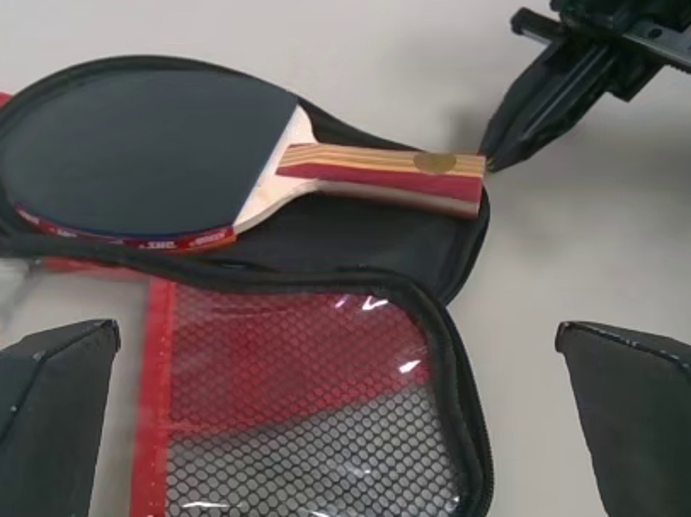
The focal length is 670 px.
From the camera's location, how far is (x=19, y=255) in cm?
28.3

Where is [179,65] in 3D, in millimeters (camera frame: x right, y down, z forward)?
(-102, -118, 409)

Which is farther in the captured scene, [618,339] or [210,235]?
[210,235]

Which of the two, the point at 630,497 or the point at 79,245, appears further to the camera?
the point at 79,245

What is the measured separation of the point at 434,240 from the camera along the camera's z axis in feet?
1.010

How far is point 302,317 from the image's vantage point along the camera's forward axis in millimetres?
260

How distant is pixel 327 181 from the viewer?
31.7 centimetres

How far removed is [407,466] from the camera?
223 millimetres

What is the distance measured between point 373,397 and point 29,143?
9.06 inches

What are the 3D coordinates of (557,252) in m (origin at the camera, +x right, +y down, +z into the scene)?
(0.095, -0.002, 0.313)

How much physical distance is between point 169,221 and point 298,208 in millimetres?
62

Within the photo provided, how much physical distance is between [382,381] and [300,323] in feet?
0.125

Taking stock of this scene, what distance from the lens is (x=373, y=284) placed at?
0.270 metres

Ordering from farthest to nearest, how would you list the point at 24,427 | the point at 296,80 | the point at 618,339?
the point at 296,80 > the point at 618,339 > the point at 24,427

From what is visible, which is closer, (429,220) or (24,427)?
(24,427)

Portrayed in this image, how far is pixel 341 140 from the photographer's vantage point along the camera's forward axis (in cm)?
36.0

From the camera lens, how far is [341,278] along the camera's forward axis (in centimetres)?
27.0

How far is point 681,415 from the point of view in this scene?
7.7 centimetres

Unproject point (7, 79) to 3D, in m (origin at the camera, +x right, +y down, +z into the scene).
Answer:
(-0.212, -0.113, 0.407)

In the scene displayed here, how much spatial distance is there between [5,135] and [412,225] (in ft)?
0.727

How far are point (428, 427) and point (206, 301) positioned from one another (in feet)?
0.316

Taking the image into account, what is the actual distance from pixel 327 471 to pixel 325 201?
14.7 centimetres

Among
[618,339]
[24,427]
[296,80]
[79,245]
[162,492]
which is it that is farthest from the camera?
[296,80]
